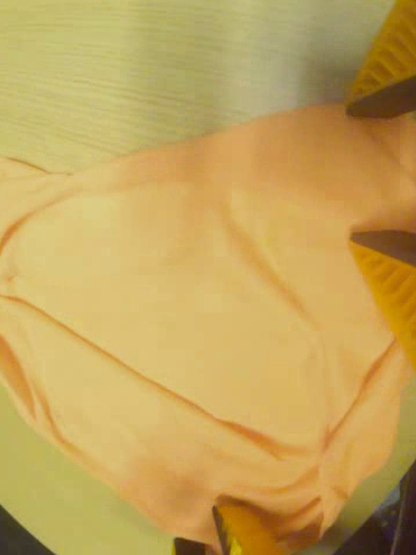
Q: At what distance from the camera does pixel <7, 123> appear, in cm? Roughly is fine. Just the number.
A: 20
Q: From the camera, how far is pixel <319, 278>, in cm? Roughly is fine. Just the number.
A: 15
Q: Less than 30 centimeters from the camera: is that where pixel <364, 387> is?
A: yes
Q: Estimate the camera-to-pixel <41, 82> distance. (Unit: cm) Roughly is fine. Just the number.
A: 18
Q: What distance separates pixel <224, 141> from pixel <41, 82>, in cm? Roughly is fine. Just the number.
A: 13
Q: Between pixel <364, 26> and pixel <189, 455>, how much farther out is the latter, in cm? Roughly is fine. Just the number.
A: 10
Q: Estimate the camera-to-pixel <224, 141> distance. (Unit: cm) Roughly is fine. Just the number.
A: 15
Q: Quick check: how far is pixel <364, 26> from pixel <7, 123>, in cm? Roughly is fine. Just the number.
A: 24
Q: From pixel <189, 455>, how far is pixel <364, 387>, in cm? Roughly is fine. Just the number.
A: 12
